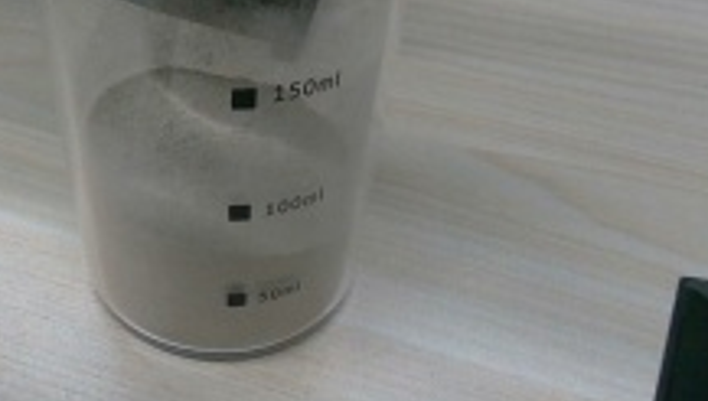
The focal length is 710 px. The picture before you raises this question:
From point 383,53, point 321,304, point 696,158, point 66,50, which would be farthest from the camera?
point 696,158

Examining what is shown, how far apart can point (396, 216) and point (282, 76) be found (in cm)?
9.1

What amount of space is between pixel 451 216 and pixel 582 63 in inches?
3.88

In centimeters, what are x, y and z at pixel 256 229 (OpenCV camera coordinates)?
(-2.0, 0.6, 14.5)

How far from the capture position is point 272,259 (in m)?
0.15

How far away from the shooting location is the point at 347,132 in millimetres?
144

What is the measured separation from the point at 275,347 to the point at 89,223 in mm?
53

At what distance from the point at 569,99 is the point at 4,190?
0.611 ft

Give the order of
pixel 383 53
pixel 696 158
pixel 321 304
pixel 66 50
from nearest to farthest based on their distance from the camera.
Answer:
pixel 66 50
pixel 383 53
pixel 321 304
pixel 696 158

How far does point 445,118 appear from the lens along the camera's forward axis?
24.3 cm

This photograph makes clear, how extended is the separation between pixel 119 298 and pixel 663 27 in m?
0.24

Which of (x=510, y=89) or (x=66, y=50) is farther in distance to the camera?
(x=510, y=89)

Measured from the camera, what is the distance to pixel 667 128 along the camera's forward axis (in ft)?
0.83

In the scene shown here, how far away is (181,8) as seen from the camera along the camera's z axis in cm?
11.5

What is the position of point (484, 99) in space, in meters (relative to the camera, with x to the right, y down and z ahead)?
(0.043, -0.034, 0.253)

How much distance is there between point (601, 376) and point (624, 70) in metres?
0.13

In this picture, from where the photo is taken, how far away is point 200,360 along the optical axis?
0.539 ft

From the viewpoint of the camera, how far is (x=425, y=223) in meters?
0.21

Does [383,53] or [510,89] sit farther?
[510,89]

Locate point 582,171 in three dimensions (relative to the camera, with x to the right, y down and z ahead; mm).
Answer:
(69, -9, 233)

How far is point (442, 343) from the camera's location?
0.18 m

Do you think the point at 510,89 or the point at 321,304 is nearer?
the point at 321,304

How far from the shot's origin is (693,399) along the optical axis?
0.09 m
